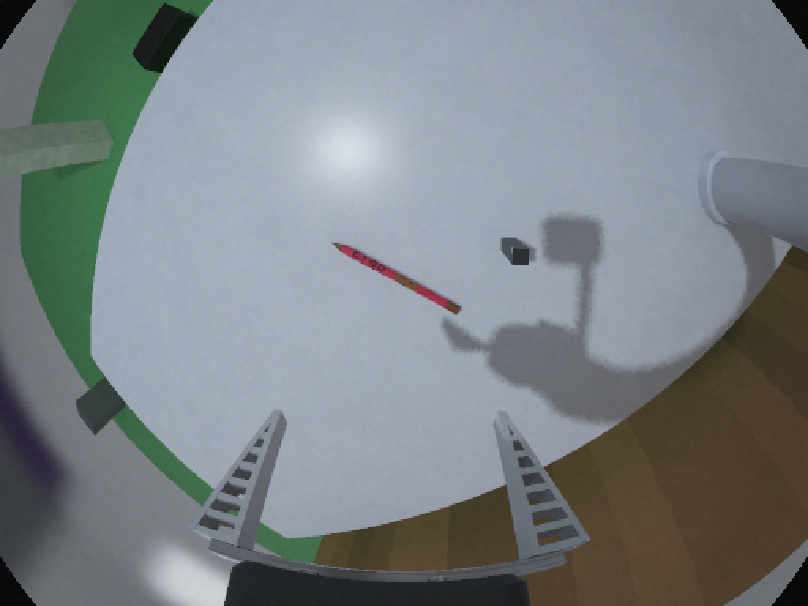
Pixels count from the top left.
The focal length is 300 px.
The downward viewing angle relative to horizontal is 66°.
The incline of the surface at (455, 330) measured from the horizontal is 0°.
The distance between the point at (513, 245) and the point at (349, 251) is 0.16 m.
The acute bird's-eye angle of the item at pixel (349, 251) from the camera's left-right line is 27°.
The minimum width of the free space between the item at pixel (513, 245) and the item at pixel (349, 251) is 0.07 m.
